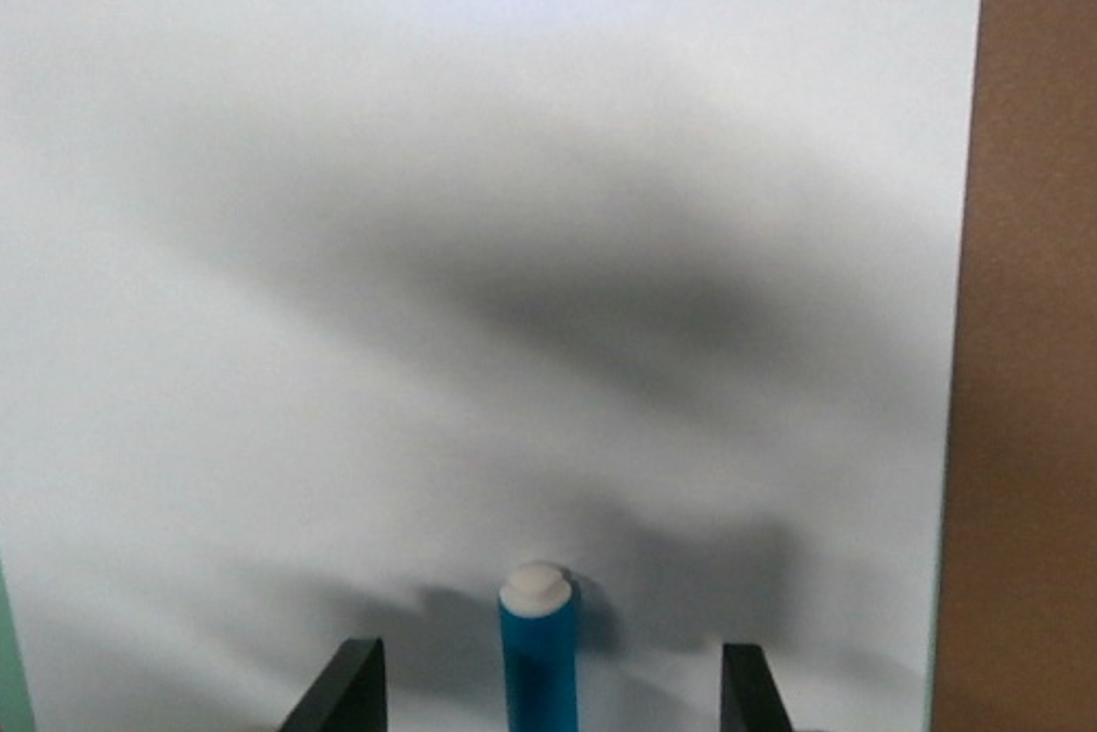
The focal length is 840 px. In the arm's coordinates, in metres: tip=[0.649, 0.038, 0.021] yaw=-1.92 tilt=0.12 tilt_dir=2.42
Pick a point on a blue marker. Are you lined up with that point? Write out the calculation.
Blue marker: at (538, 603)
Where the gripper would land: (563, 655)
Offset right in the picture ~ -0.005 m
Offset up in the picture ~ 0.011 m
Picture right, in the arm's axes = (cos(yaw), sin(yaw)) = (cos(-1.92), sin(-1.92)) = (-0.342, -0.940)
Picture up, in the arm's axes = (-sin(yaw), cos(yaw)) = (0.940, -0.342)
Move = offset right * picture right + offset up * picture up = -0.005 * (-0.342, -0.940) + 0.011 * (0.940, -0.342) = (0.012, 0.001) m
Target = tip + move = (0.649, 0.038) + (0.012, 0.001) = (0.661, 0.039) m
Distance to move = sqrt(0.012**2 + 0.001**2) = 0.012 m
Lined up (within 0.02 m)? 0.012 < 0.02, so yes
